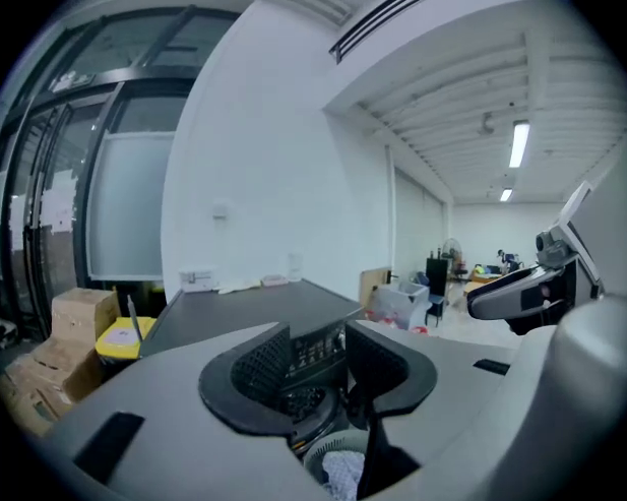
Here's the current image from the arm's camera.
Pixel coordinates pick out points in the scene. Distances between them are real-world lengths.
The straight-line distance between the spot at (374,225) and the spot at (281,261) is 1.19 m.
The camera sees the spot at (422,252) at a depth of 2.92 m.
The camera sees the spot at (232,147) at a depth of 0.88 m.
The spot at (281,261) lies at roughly 1.16 m from the camera.
